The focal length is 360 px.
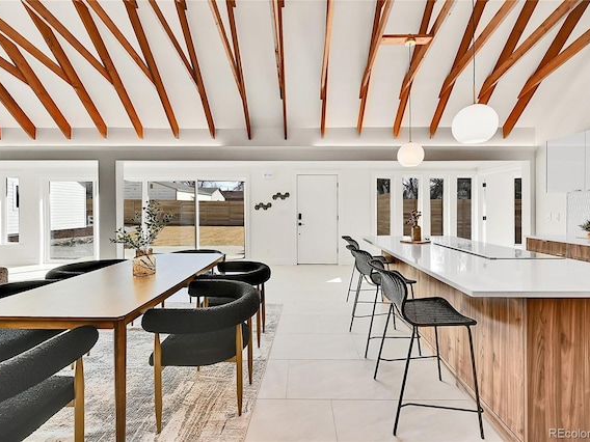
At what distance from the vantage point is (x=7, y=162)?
614 cm

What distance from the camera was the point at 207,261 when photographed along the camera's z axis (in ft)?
10.9

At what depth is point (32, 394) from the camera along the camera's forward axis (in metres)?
1.47

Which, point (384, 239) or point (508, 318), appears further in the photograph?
point (384, 239)

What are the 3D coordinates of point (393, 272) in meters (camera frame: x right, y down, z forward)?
(0.58, 0.30, 2.14)

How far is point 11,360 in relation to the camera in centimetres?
119

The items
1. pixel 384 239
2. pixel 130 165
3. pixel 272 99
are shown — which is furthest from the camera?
pixel 130 165

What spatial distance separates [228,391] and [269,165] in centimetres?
615

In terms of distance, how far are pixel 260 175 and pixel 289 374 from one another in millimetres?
6061

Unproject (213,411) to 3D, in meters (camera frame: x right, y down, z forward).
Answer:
(-0.50, 1.17, 2.19)

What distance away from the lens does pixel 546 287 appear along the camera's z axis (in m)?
1.75

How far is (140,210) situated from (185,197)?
104cm

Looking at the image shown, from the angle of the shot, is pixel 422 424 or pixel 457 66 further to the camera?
pixel 457 66

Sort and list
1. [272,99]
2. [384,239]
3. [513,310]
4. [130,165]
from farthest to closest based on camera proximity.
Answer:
[130,165] > [272,99] > [384,239] > [513,310]

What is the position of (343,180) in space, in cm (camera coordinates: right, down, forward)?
(112, -96, 837)

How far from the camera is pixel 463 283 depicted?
1.87 metres

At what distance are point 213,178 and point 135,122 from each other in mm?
2698

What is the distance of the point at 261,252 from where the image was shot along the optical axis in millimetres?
8330

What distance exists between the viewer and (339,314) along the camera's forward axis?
168 inches

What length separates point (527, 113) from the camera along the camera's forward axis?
5931mm

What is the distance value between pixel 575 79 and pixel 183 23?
211 inches

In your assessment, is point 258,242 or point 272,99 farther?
point 258,242

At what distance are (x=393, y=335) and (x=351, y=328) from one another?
16.4 inches
